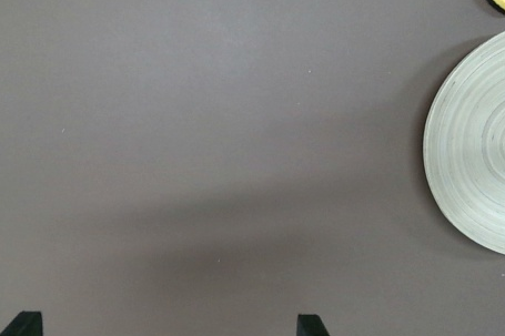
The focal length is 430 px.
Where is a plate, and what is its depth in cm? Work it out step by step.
Location: (487, 128)
Edge pixels: (486, 42), (486, 246)
Size in the image = 246 - 42 = 204 px
Real size ≈ 26.0 cm
Depth = focal length · real size / size in the image = 430 · 26.0 / 204 = 54.8 cm
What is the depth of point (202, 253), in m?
0.588
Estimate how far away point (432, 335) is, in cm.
58.9
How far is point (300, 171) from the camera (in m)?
0.569
